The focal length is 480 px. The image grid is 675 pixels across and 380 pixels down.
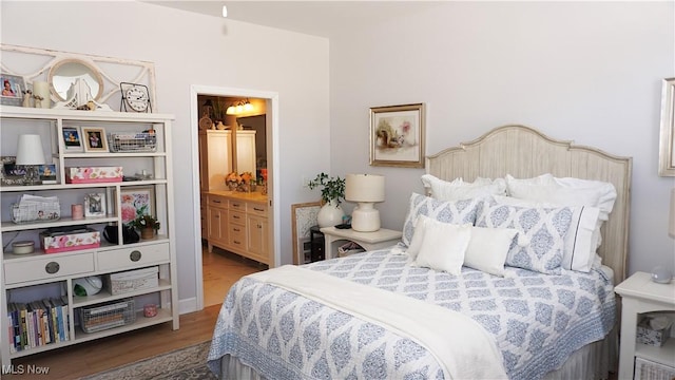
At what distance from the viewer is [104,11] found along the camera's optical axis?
357cm

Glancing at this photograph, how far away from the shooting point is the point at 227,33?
4.23 meters

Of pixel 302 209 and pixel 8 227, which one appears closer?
pixel 8 227

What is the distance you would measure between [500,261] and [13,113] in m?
3.06

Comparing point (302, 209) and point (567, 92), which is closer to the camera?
point (567, 92)

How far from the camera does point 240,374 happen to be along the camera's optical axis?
2611 millimetres

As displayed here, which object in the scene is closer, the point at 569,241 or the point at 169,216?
the point at 569,241

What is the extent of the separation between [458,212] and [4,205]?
3.03 meters

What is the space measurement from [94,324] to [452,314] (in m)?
2.61

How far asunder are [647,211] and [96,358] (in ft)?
12.1

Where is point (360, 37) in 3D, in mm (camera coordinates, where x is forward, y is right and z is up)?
(4645, 221, 1486)

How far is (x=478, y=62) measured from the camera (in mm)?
3699

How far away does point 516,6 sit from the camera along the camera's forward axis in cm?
344

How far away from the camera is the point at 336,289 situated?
7.92 feet

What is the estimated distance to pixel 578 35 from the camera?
313 centimetres

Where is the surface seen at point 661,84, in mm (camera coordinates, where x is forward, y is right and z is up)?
(2781, 1893, 613)

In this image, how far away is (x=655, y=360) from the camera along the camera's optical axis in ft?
8.14

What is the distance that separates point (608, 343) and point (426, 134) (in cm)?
207

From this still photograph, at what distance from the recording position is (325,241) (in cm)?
454

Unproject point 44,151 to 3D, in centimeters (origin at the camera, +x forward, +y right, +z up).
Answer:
(334, -205, 27)

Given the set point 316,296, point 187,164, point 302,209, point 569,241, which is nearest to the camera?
point 316,296

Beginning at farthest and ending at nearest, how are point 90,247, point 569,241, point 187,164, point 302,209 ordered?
point 302,209
point 187,164
point 90,247
point 569,241

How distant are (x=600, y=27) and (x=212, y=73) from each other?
2.99 metres
